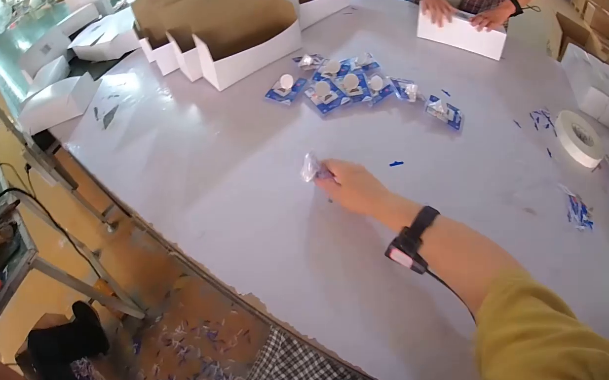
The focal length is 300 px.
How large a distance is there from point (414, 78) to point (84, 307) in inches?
56.76

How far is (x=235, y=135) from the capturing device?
651mm

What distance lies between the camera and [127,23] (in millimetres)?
915

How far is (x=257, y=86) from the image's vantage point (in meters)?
0.722

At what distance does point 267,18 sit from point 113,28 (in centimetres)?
71.4

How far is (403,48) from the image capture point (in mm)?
782

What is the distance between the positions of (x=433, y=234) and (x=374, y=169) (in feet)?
0.759

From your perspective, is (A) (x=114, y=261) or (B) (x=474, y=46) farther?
(A) (x=114, y=261)

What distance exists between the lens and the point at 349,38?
81.9cm

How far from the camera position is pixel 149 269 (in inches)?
47.28

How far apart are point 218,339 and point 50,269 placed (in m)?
0.683

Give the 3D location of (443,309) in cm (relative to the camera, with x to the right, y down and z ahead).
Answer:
(22.1, 18.4, 41.3)

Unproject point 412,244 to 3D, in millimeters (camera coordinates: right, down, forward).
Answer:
(146, 72, 383)

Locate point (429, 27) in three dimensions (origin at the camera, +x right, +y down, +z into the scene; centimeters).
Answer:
(38.7, -47.8, 75.7)

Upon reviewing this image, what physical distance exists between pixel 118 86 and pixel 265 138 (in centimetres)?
59.9

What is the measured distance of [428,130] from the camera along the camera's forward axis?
611mm

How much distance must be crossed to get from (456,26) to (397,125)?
1.452 feet

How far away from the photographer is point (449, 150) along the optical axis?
58.0cm

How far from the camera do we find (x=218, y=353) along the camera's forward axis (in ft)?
3.331

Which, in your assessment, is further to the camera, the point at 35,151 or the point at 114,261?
the point at 114,261
